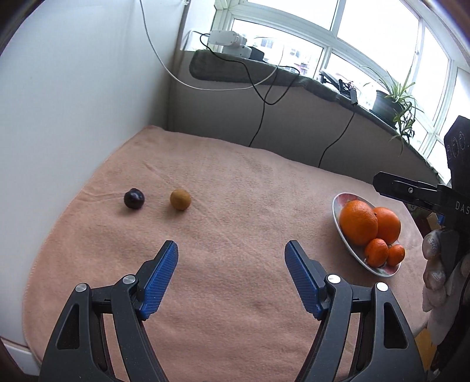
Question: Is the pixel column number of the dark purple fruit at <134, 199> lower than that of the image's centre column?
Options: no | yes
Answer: yes

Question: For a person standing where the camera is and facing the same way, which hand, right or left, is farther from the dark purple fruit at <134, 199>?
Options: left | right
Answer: right

